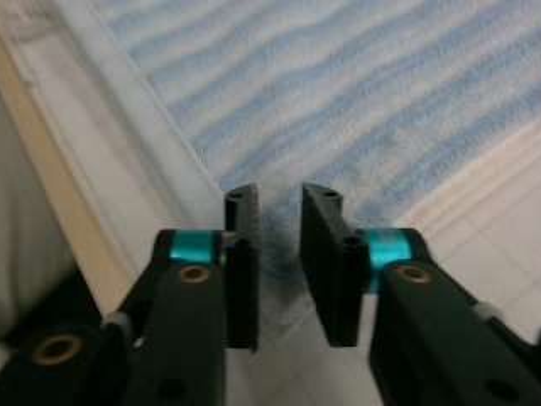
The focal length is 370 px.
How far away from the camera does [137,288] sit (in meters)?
0.069

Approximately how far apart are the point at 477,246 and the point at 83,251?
126 mm

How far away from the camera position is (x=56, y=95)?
0.153 m

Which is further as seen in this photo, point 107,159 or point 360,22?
point 360,22

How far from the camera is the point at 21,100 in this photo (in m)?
0.153

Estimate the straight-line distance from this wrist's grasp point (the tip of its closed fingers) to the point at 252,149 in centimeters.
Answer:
3.5

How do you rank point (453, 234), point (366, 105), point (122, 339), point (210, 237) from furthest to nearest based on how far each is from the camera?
point (366, 105)
point (453, 234)
point (210, 237)
point (122, 339)

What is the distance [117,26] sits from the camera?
0.172m

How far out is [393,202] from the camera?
124mm

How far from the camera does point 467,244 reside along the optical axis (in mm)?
117

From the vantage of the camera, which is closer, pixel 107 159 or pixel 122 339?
pixel 122 339

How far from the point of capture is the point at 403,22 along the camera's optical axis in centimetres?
16.4

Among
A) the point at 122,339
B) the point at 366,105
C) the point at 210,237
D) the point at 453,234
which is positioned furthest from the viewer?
the point at 366,105

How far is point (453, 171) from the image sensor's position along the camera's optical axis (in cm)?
12.8

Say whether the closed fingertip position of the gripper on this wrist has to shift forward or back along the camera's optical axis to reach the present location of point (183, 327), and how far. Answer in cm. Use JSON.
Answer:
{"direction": "back", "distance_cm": 5.9}

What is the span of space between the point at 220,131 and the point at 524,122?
0.110 meters

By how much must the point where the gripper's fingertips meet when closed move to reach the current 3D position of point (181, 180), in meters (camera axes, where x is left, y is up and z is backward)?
(0.032, 0.015, -0.018)

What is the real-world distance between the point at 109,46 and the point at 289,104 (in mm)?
92

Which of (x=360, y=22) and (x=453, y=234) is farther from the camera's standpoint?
(x=360, y=22)

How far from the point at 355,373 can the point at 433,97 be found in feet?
0.340

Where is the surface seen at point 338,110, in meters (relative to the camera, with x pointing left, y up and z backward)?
(-0.026, 0.035, -0.142)

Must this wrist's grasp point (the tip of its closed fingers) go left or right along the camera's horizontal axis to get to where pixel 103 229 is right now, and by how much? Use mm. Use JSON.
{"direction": "left", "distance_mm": 57}

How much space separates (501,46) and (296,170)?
0.102 meters

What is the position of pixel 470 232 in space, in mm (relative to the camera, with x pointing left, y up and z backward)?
(-62, -9, -119)

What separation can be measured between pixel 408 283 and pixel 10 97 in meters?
0.177

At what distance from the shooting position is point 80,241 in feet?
0.396

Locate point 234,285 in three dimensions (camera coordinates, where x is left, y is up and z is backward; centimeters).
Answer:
(0.7, -1.7, -7.4)
